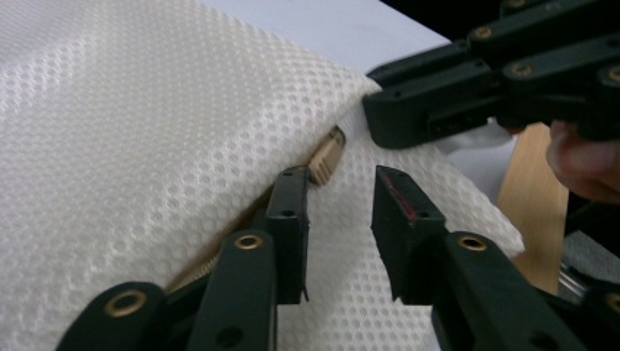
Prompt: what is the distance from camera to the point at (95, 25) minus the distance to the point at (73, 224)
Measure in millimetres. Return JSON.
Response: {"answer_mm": 60}

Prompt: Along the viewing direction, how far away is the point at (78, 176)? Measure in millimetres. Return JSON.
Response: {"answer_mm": 129}

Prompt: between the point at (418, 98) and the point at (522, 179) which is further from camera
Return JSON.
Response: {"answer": "point at (522, 179)"}

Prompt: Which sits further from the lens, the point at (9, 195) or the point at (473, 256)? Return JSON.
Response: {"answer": "point at (9, 195)"}

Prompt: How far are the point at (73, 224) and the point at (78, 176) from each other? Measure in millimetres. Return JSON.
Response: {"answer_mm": 24}

